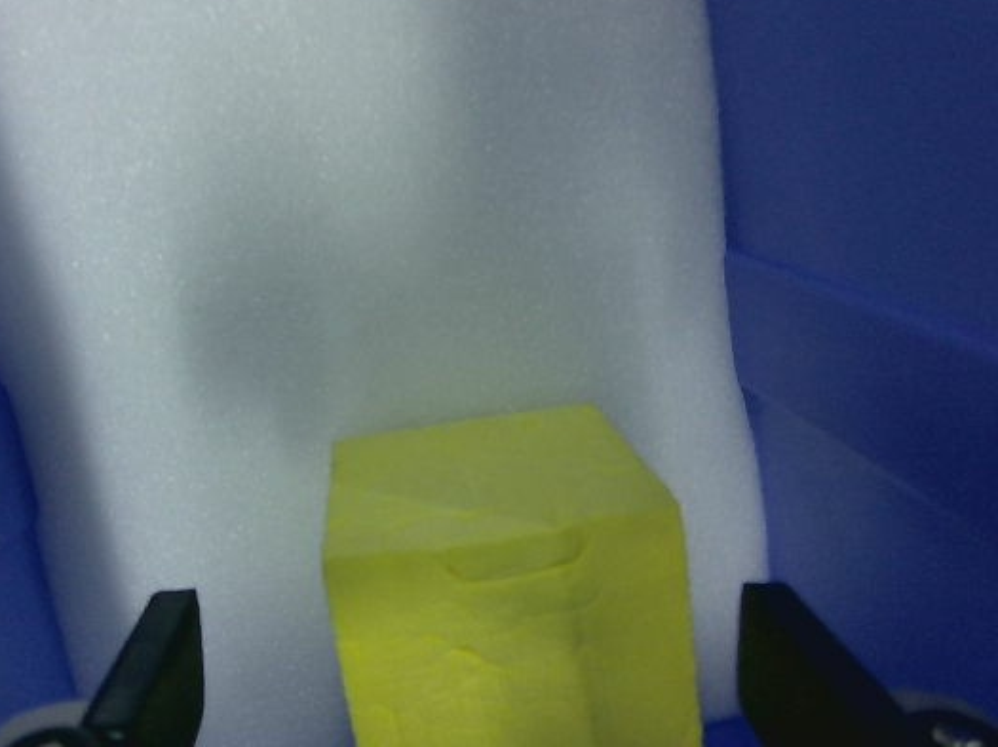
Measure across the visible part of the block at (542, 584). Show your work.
Real size ≈ 6.3 cm
Endpoints: (330, 604), (686, 572)
Size in the image = √((686 - 330)² + (604 - 572)²) = 357 px
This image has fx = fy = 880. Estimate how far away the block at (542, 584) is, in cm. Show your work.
Depth = focal length · real size / size in the image = 880 · 6.3 / 357 = 15.5 cm
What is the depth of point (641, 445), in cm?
22.1
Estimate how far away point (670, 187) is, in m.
0.208
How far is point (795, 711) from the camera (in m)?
0.121
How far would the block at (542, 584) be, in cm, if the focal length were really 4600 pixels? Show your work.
Depth = focal length · real size / size in the image = 4600 · 6.3 / 357 = 81.2 cm
